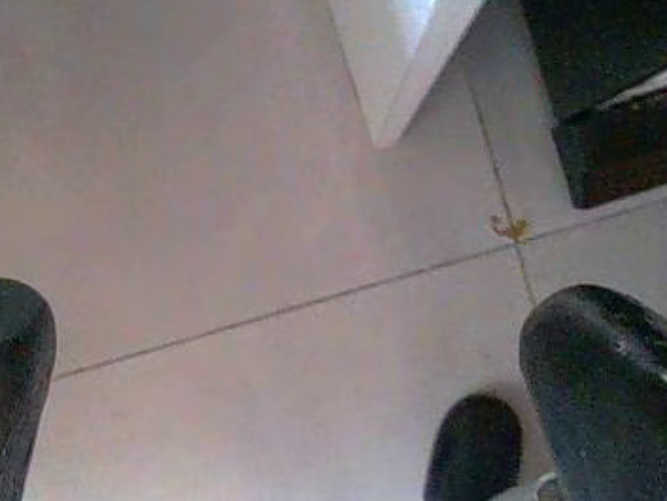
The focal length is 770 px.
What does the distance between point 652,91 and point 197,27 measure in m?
0.345

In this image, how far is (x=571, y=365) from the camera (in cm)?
9.6

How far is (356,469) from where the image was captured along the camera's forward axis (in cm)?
61.2

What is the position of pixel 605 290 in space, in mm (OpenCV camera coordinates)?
(34, 5, 101)

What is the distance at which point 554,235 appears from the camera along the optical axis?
2.021 ft

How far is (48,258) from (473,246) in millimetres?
341

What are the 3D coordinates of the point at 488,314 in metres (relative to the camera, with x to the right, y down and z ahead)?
(0.119, 0.050, 0.613)

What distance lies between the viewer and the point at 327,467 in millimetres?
612

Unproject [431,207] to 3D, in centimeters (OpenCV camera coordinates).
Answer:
(7.5, -3.4, 61.6)

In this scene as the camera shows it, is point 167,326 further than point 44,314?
Yes

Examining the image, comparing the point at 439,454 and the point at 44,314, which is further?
the point at 439,454

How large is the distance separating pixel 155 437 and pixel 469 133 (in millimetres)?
348

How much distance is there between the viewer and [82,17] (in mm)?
612

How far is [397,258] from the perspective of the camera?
614 mm

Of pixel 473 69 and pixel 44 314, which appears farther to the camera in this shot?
pixel 473 69

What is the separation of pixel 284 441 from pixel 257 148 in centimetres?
23.5

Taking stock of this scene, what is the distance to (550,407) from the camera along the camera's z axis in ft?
0.337

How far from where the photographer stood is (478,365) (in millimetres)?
613

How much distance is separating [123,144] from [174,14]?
11.2cm

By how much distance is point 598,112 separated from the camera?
59.4 centimetres

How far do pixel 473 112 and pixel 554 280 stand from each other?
5.69 inches
